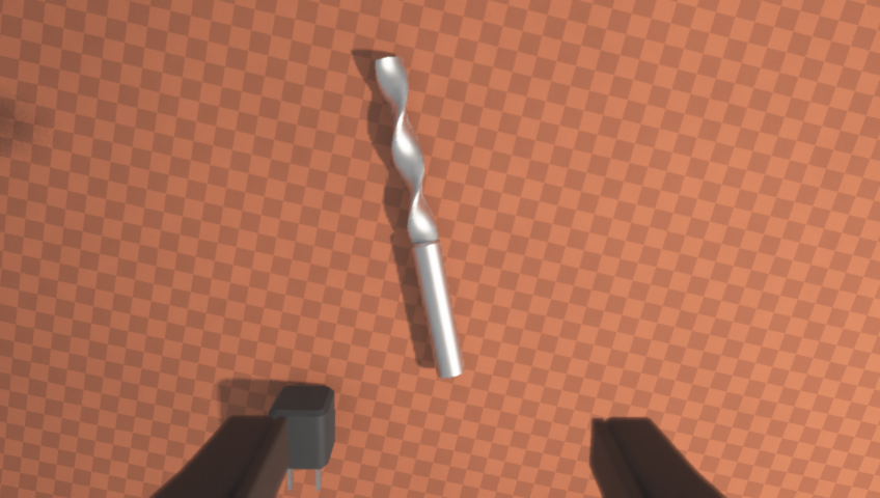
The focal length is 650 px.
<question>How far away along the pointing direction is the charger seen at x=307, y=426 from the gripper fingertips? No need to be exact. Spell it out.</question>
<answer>Fourteen centimetres.</answer>
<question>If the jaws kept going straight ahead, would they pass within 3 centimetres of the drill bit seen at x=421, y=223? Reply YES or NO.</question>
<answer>YES.</answer>
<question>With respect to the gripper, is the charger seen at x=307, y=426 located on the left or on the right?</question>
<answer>Left.</answer>
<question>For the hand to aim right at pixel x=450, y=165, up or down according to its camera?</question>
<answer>Up.</answer>
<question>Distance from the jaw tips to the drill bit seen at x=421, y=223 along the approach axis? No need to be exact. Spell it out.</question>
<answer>Fifteen centimetres.</answer>
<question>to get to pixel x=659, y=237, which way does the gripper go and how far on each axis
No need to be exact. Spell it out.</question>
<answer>Right ten centimetres, up one centimetre, forward sixteen centimetres.</answer>
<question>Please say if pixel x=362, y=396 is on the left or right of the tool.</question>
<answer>Left.</answer>
